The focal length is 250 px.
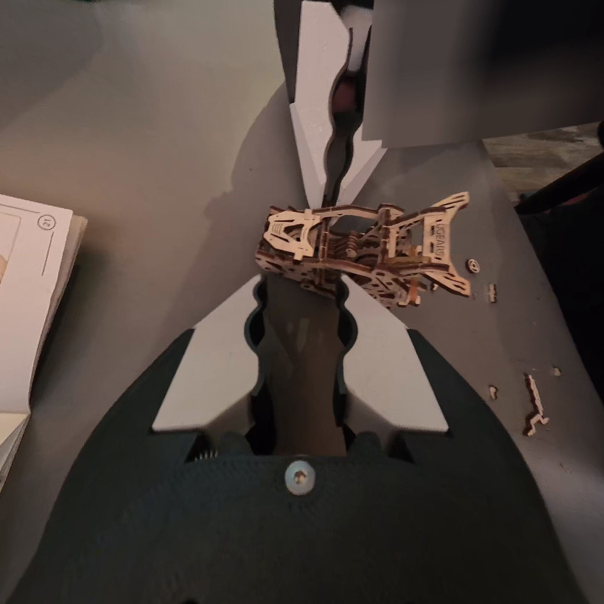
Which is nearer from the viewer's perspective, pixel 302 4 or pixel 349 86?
pixel 302 4

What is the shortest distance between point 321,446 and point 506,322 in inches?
8.12

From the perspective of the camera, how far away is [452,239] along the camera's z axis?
0.770 feet

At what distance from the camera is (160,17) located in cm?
18.2

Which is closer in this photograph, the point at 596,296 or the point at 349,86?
the point at 349,86

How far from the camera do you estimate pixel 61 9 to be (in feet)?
0.51

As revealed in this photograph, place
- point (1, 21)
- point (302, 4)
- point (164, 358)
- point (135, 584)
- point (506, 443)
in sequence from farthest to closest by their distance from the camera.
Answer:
point (1, 21)
point (302, 4)
point (164, 358)
point (506, 443)
point (135, 584)

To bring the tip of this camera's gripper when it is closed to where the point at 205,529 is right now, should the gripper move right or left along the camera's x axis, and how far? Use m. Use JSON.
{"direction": "left", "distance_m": 0.016}

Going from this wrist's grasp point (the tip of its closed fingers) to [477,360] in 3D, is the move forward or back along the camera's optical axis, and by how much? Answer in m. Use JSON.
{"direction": "forward", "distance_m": 0.054}

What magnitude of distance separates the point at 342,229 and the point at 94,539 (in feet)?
0.61

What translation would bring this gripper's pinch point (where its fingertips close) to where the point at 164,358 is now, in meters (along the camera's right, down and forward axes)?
(-0.044, 0.033, -0.071)

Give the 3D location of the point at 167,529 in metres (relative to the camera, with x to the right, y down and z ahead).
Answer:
(-0.023, 0.038, 0.043)

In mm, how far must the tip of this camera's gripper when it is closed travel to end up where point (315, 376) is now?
61

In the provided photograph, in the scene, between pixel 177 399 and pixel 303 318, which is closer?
pixel 177 399

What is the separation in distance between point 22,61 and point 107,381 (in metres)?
0.18

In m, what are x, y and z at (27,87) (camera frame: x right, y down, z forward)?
(-0.150, -0.117, 0.138)

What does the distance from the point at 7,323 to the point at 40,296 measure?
0.048 feet

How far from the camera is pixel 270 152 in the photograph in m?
0.19

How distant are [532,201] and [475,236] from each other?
36.4 centimetres

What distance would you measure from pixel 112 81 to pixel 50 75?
3.0 cm

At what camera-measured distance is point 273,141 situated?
19.0cm

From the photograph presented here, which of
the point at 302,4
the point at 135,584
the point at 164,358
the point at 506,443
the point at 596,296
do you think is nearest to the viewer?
the point at 135,584

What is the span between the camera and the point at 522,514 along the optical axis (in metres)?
0.05

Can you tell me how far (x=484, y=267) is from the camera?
0.24 meters

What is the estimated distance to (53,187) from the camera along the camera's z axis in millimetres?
131

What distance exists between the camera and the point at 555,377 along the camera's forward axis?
236 mm

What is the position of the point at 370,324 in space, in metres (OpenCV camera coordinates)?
(0.025, 0.008, 0.094)
